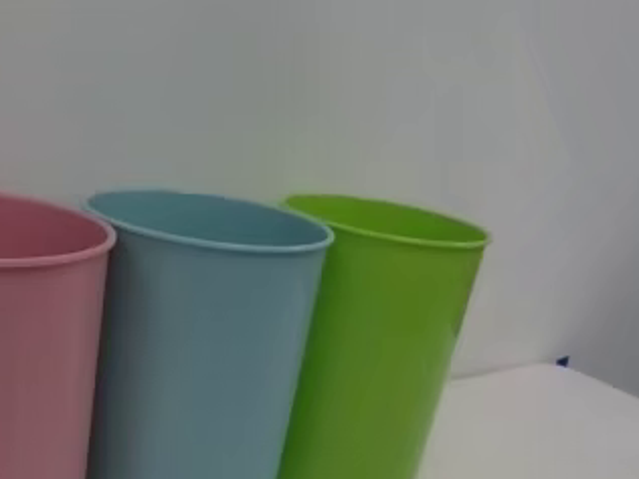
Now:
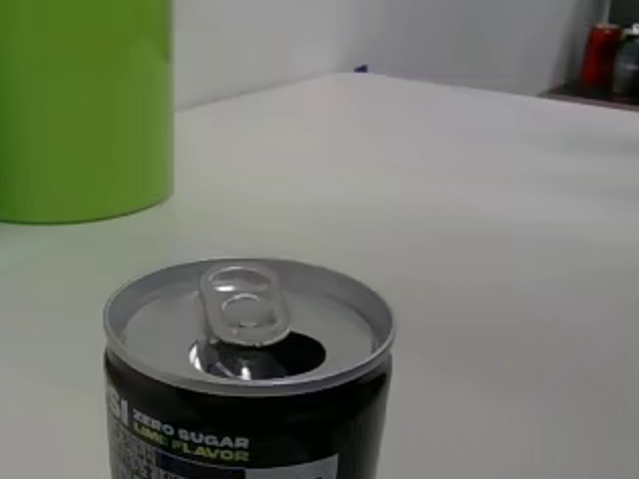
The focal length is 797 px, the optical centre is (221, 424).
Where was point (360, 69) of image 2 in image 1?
[562, 362]
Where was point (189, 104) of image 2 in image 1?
hidden
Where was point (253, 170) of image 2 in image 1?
[476, 476]
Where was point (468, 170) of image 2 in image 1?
out of view
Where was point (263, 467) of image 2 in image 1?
out of view
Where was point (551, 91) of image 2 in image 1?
out of view
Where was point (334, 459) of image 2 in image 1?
out of view
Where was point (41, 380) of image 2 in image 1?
out of view
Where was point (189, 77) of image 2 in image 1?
hidden
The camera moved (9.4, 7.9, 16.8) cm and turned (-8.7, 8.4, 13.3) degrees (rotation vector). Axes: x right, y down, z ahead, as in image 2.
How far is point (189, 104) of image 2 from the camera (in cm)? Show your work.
In image 1: hidden, so can't triangulate
Depth by eye ≈ 74.9 cm
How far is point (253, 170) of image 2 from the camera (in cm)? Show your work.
In image 1: (476, 476)
Lens distortion: small
Corrected for the turn = (476, 476) rotated by (8.7, -8.4, -13.3) degrees = (345, 311)
Shift in y = 311 - 170 = 141 px
Pixels from centre = 311 - 424 = -113 px
Depth = (focal length × move down - pixels from centre × move ahead) / shift = (797 × 7.9 - (-113) × 16.8) / 141 = (6296.3 - (-1898.4)) / 141 = 8194.7 / 141 = 58.1 cm
